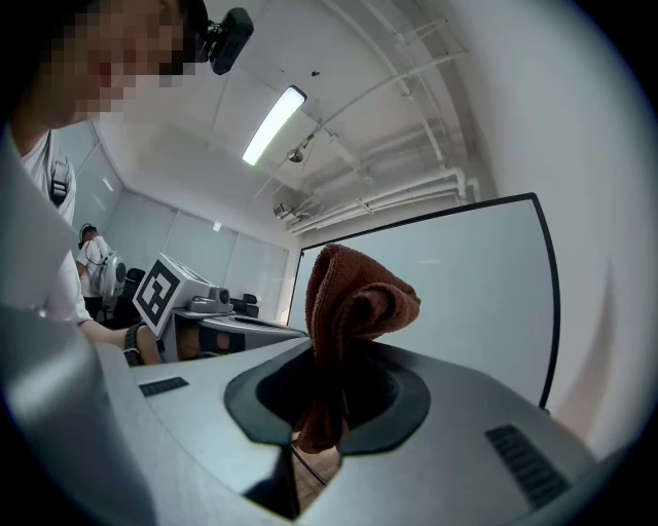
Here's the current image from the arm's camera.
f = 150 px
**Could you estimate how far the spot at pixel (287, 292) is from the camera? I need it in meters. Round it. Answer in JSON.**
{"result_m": 3.52}

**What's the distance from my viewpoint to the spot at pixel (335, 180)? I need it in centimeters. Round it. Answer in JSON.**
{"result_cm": 287}

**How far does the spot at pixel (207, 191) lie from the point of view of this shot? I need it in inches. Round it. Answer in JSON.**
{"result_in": 93}

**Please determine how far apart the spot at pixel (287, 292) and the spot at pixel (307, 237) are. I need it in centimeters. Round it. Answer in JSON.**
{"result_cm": 139}

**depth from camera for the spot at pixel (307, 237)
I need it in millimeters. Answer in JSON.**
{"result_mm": 3667}

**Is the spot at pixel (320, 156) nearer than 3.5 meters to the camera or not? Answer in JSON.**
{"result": true}

